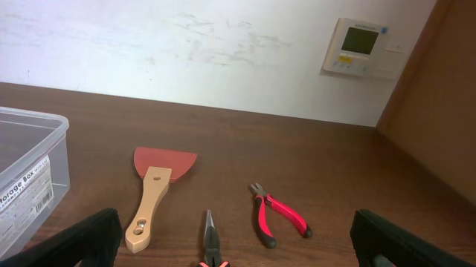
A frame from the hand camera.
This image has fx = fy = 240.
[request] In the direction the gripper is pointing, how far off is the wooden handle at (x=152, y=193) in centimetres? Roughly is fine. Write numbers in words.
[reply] eighteen centimetres
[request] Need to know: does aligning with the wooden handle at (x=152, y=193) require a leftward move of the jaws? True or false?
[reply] true
